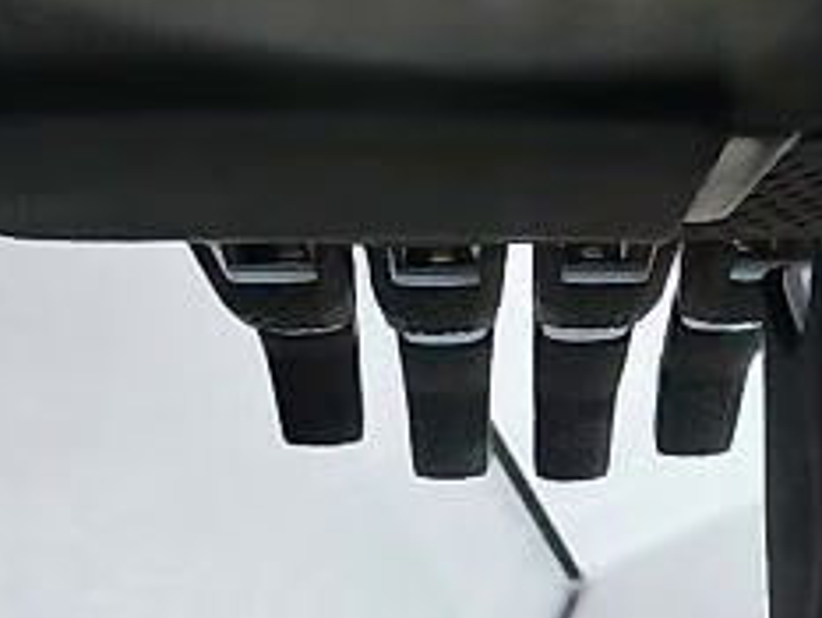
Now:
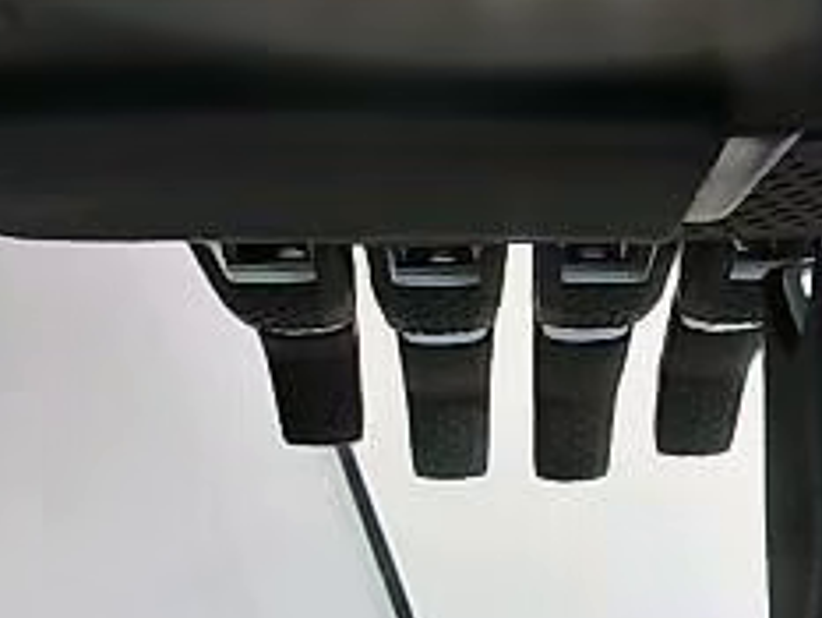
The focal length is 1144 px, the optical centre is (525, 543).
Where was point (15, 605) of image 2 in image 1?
[91, 425]
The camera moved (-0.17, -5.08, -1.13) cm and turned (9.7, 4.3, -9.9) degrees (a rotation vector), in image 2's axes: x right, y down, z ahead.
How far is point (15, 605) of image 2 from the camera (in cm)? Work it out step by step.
In image 1: (91, 425)
Lens distortion: small
Without the rotation = (91, 425) rotated by (-9.7, -4.3, 9.9) degrees = (5, 536)
Shift in y = 536 - 605 = -69 px
Pixels from centre = 536 - 543 = -7 px
Depth = (focal length * move down - pixels from centre * move ahead) / shift = (1144 * (-5.08) - (-7) * (-1.13)) / (-69) = (-5811.52 - 7.91) / (-69) = -5819.43 / (-69) = 84.3 cm
